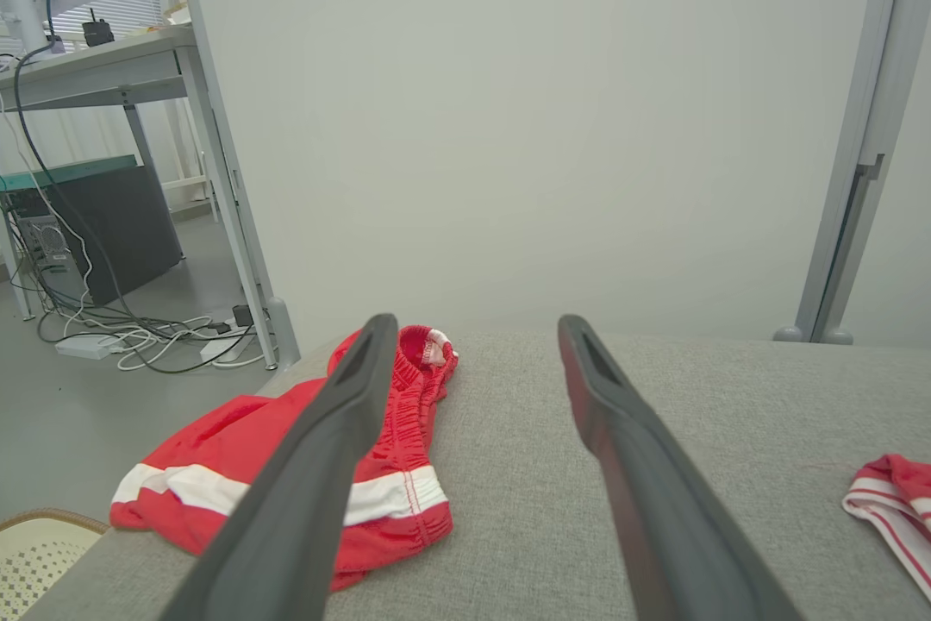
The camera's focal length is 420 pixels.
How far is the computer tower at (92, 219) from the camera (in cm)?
145.8
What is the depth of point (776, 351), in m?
0.387
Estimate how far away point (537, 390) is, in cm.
34.5
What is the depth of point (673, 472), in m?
0.064
